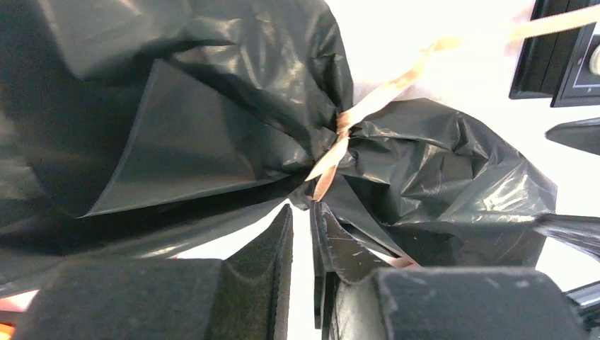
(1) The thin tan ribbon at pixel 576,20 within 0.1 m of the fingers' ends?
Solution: no
